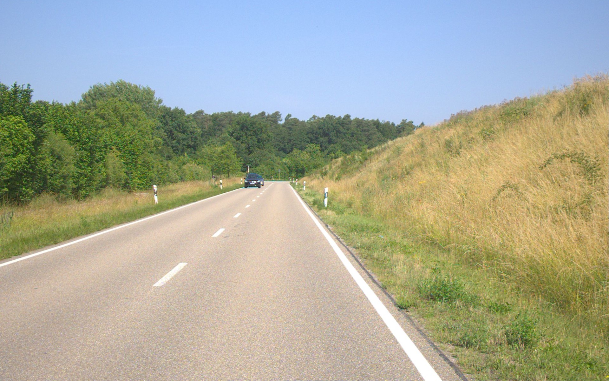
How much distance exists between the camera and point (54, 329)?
1045 centimetres

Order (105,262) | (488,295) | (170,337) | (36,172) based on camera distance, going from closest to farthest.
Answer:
(170,337) → (488,295) → (105,262) → (36,172)

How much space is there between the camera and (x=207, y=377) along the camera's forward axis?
817 cm

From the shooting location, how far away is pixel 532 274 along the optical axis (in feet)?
47.5

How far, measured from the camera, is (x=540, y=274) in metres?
14.2

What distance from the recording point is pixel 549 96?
152ft

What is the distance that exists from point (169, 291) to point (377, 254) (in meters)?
7.17

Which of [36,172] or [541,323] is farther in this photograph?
[36,172]

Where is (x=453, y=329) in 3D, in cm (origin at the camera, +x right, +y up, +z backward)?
(148, -139, -1071)

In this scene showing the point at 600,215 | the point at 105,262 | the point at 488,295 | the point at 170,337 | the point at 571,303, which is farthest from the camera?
the point at 105,262

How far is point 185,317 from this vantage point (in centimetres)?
1141

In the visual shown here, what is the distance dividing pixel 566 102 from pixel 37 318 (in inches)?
1218

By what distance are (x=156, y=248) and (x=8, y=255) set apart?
400 centimetres

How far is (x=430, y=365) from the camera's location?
28.7 feet

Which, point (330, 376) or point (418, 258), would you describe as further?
point (418, 258)

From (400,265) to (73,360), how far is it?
9.41 meters

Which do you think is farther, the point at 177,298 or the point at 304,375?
the point at 177,298

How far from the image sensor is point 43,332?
33.6 feet

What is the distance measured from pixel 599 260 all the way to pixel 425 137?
188 feet

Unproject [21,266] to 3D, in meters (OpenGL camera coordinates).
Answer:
(-4.52, -1.27, -17.48)

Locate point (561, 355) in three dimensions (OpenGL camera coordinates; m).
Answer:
(2.22, -1.44, -9.30)

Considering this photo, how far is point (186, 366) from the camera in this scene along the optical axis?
8589 millimetres

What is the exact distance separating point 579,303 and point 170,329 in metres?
5.00
